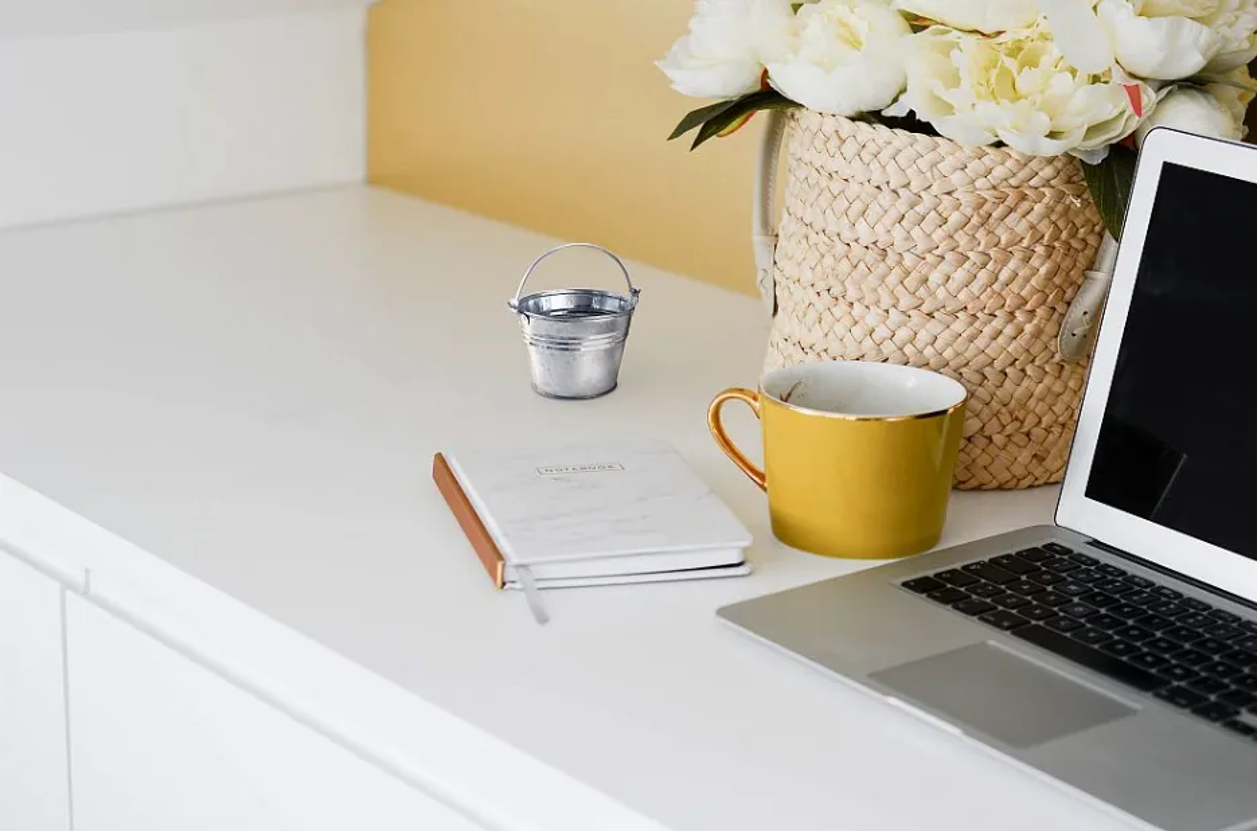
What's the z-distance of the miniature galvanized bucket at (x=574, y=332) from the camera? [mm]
1431 mm.
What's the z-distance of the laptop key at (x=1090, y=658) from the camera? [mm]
1118 mm.
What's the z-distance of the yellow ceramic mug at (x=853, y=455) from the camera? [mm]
1212 mm.
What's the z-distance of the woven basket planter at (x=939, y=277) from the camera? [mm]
1285 mm.
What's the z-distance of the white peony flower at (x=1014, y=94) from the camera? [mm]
1222 mm.
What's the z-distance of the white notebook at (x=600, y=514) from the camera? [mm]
1229 mm.
